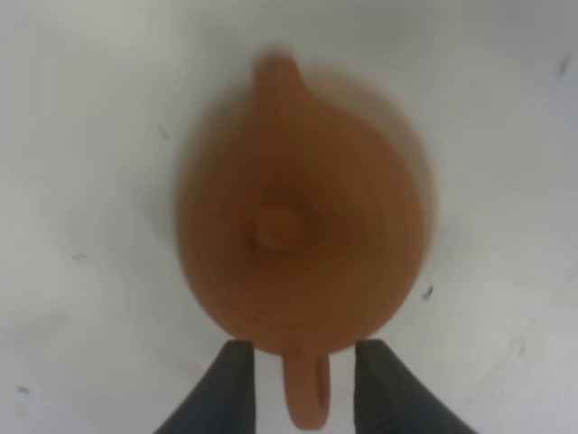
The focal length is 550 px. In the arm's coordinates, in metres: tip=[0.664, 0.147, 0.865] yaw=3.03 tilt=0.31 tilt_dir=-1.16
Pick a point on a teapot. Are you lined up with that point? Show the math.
Teapot: pixel (298, 239)
Spot straight below the gripper: (343, 253)
Gap right in the image: about -0.021 m
Gap up in the image: about 0.007 m
Image right, in the arm's axes = (cos(yaw), sin(yaw)) = (cos(3.03), sin(3.03)) = (-0.994, 0.111)
Image up, in the arm's axes = (-sin(yaw), cos(yaw)) = (-0.111, -0.994)
Move = gap right * image right + gap up * image up = -0.021 * (-0.994, 0.111) + 0.007 * (-0.111, -0.994) = (0.020, -0.009) m
New position = tip + move = (0.664, 0.147) + (0.020, -0.009) = (0.684, 0.138) m
Length of the move = sqrt(0.020^2 + (-0.009)^2) = 0.022 m
Lined up (within 0.02 m)? 0.022 >= 0.02, so no
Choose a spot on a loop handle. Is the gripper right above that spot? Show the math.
Loop handle: pixel (305, 401)
Spot straight below the gripper: (343, 253)
Gap right in the image: about -0.020 m
Gap up in the image: about -0.075 m
Image right, in the arm's axes = (cos(yaw), sin(yaw)) = (cos(3.03), sin(3.03)) = (-0.994, 0.111)
Image up, in the arm's axes = (-sin(yaw), cos(yaw)) = (-0.111, -0.994)
Move = gap right * image right + gap up * image up = -0.020 * (-0.994, 0.111) + (-0.075) * (-0.111, -0.994) = (0.028, 0.072) m
New position = tip + move = (0.664, 0.147) + (0.028, 0.072) = (0.692, 0.219) m
Length of the move = sqrt(0.028^2 + 0.072^2) = 0.077 m
Lined up (within 0.02 m)? 0.077 >= 0.02, so no
